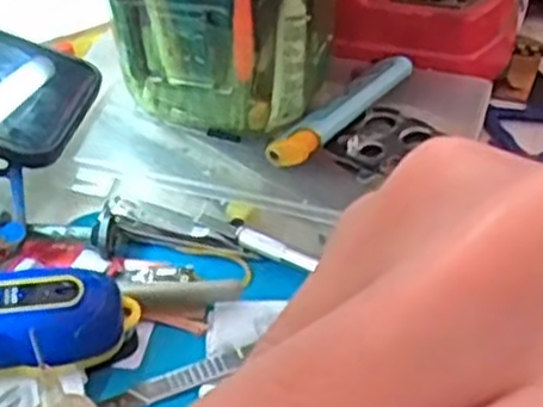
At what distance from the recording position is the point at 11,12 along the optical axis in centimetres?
56.8

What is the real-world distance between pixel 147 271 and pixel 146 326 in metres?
0.027

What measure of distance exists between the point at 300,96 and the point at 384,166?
5.0 cm

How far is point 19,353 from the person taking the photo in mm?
297

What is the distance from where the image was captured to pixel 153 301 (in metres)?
0.346

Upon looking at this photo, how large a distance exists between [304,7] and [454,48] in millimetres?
92

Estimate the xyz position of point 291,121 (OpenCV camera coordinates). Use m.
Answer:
(0.009, -0.036, 0.380)

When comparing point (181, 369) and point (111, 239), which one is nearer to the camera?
point (181, 369)

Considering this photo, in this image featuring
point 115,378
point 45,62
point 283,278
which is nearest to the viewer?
point 115,378

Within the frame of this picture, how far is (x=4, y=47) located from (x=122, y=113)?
0.064m

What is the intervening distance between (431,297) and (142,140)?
331 millimetres

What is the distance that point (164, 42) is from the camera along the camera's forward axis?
0.356 meters

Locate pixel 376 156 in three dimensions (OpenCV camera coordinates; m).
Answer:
(0.043, -0.019, 0.364)

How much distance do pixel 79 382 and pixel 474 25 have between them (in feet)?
0.783

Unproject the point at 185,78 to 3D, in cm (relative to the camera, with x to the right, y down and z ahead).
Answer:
(-3.6, -5.3, 36.6)

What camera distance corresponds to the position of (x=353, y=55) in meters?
0.428

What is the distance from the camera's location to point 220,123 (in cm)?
38.1

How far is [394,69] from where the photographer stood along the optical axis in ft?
1.282

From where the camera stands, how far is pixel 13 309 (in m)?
0.294

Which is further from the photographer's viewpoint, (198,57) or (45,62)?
(45,62)

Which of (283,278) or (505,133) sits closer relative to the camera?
(283,278)

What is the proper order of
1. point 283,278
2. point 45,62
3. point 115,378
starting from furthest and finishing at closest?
1. point 45,62
2. point 283,278
3. point 115,378

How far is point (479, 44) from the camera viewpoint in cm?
41.5
